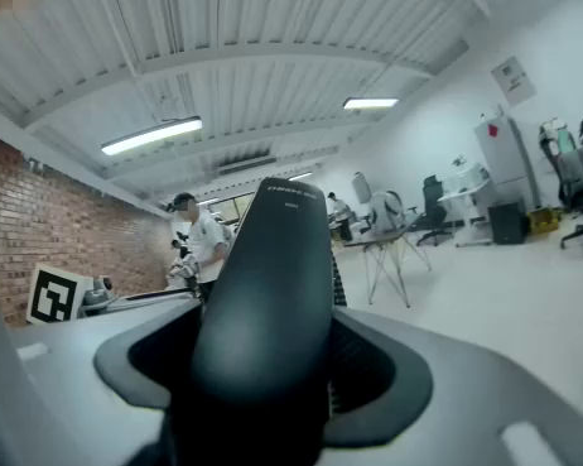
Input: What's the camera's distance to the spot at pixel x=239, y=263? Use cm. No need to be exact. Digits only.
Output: 10
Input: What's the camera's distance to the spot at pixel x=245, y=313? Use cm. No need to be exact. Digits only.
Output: 9
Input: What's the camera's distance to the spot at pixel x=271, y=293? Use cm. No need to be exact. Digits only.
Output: 9
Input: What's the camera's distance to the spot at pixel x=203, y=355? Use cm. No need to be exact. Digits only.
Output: 8
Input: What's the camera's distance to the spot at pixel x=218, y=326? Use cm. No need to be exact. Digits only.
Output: 8
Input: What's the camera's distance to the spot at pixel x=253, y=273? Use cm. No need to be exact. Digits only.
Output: 10
